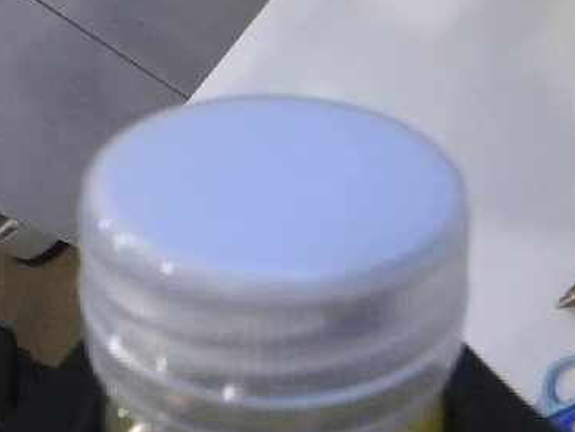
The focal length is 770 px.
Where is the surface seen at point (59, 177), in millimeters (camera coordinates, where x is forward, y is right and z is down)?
(1480, -440, -74)

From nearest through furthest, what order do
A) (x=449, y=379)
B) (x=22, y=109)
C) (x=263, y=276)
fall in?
(x=263, y=276), (x=449, y=379), (x=22, y=109)

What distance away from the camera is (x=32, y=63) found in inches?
49.55

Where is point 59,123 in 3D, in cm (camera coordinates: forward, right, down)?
(137.2, -40.9, -16.5)

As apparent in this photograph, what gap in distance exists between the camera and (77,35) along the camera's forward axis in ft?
4.046

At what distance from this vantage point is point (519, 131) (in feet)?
1.697

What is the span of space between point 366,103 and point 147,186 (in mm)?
569

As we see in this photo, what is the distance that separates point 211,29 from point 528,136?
33.63 inches

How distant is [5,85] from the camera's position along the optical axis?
4.202 feet

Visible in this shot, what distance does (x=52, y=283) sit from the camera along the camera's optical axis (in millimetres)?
2386

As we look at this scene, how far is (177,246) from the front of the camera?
0.240 ft

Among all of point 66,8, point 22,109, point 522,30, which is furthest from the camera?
point 22,109

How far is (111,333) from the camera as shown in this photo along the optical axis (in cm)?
8.0

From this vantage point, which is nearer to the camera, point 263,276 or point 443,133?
point 263,276

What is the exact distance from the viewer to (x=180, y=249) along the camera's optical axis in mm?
73

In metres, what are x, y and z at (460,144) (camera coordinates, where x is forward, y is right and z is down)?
(0.548, 0.123, -0.051)

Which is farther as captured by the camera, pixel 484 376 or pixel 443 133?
pixel 443 133

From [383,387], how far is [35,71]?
129.5cm

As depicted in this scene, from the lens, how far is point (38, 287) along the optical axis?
2435mm

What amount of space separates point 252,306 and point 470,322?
17.20 inches

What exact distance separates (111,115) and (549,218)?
1.040 meters

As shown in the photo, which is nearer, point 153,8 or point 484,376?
point 484,376
